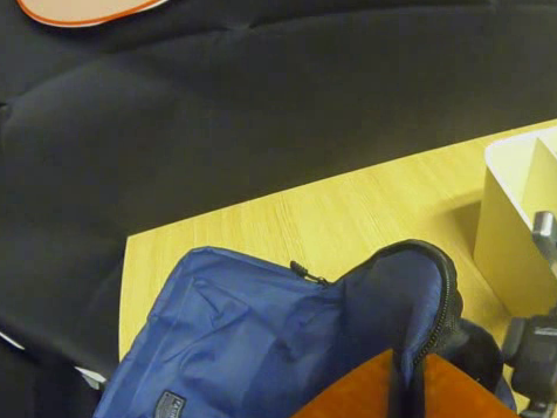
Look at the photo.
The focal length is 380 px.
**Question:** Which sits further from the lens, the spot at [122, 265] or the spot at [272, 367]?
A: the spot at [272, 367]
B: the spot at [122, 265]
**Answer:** B: the spot at [122, 265]

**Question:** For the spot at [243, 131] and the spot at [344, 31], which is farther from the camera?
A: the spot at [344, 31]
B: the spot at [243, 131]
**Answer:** B: the spot at [243, 131]

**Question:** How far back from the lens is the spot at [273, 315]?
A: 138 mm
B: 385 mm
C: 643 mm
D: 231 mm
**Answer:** B: 385 mm

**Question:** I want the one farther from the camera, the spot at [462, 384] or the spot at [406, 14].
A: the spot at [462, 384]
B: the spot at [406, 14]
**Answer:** B: the spot at [406, 14]

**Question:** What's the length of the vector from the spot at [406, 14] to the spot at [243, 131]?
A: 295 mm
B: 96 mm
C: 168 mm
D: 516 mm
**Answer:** A: 295 mm

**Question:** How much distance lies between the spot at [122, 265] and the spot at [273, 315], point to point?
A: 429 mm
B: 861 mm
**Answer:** A: 429 mm

